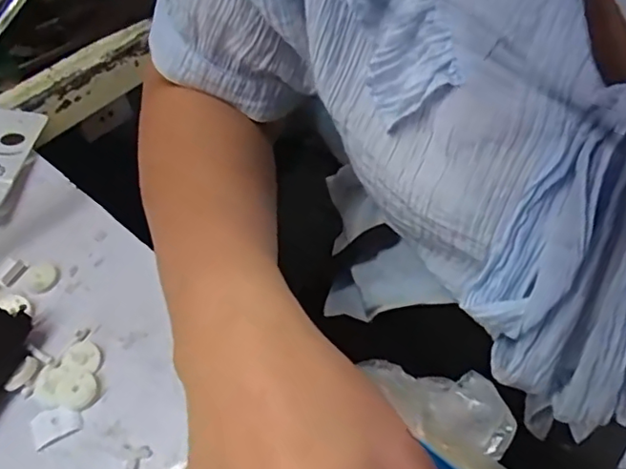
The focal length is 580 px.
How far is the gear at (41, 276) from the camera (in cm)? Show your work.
Endpoints: (20, 278), (59, 278)
True size ~ 2.7 cm
Size in the image = 59 - 20 = 39 px
Distance from the camera = focal length * true size / size in the image = 580 * 2.7 / 39 = 40.2 cm
